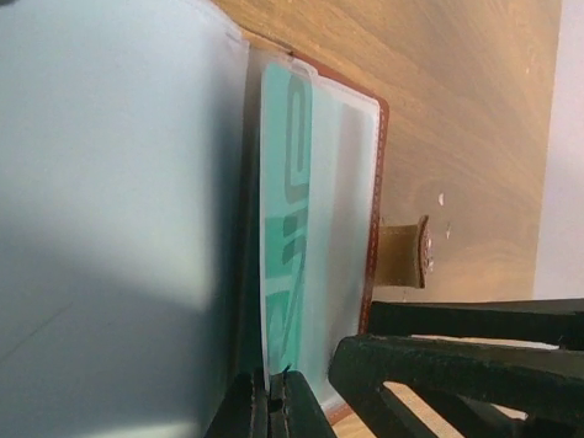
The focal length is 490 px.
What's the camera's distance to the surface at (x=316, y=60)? 13.2 cm
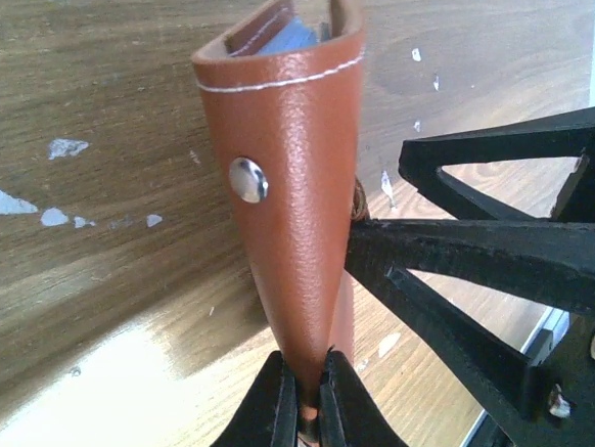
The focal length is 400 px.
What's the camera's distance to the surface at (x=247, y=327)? 13.5 cm
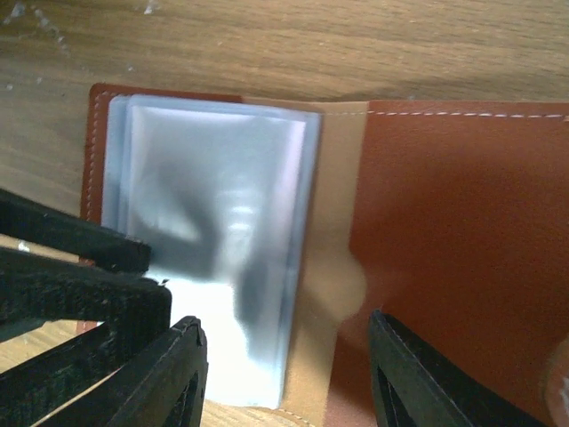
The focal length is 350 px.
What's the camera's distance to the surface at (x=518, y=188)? 9.1 cm
